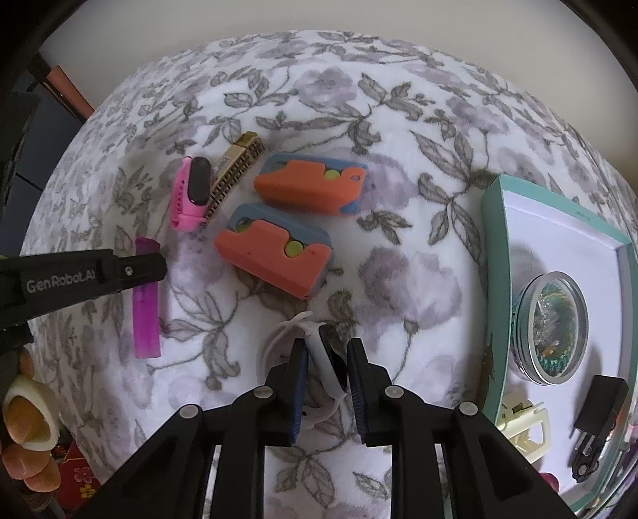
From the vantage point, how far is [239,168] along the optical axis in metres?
0.162

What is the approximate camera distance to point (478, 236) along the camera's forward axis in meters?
0.143

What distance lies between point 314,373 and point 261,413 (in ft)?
0.235

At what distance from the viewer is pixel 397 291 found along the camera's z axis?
0.464 feet

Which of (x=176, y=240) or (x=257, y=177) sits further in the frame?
(x=176, y=240)

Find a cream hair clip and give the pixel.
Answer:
(522,423)

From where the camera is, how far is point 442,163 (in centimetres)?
15.7

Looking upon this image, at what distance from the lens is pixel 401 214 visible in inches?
5.96

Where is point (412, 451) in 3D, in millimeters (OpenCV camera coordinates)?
(22, 43, 48)

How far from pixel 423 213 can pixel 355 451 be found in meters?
0.158

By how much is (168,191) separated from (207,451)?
0.694 feet

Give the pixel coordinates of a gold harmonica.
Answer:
(235, 172)

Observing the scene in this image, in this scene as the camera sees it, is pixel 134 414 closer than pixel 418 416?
No

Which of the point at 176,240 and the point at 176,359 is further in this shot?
the point at 176,240

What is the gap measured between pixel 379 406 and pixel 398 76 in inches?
11.25

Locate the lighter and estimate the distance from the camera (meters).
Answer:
(146, 319), 0.125 meters

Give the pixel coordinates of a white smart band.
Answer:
(325, 367)

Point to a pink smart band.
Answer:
(190, 192)

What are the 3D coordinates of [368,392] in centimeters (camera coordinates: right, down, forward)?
(1.5, 3.8, 7.6)

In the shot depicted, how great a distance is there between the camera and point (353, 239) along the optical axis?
151 millimetres

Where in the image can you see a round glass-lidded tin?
(554,327)

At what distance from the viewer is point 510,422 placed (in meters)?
0.091

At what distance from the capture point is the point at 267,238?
5.36 inches
